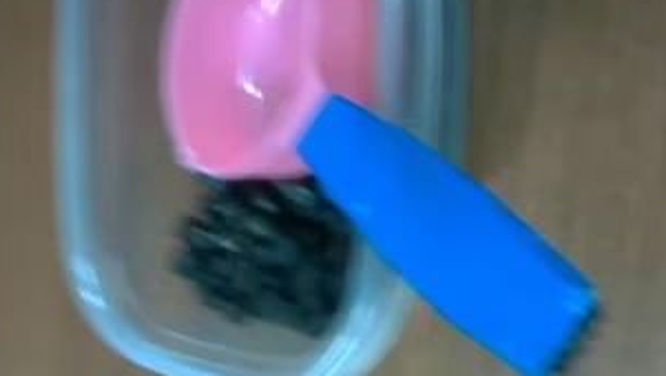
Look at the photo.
quick q: the surface at (428,251) farther from cam than the surface at (7,328)?
=> No
What's the depth to the surface at (456,155)? Use a full sentence.
=> Relative to the camera, the surface at (456,155) sits at a depth of 8.9 inches.
How far back from the lens is the surface at (629,142)? Use a full sentence.
=> As far as I can tell, the surface at (629,142) is 8.0 inches from the camera.
Which is the more distant of the surface at (109,166) and the surface at (34,354)? Use a full sentence.
=> In this photo, of the surface at (109,166) and the surface at (34,354), the more distant one is the surface at (34,354).
So how far is the surface at (456,155) from the surface at (7,328)? Reply in plain English.
=> Straight-line distance, the surface at (456,155) to the surface at (7,328): 10.7 inches.
distance from camera to the surface at (600,140)? Use a full sentence.
=> The camera depth at the surface at (600,140) is 8.2 inches.
Could you tell me how far apart the surface at (34,354) and the surface at (600,140) really are? Use a full sentence.
=> The surface at (34,354) and the surface at (600,140) are 11.7 inches apart.
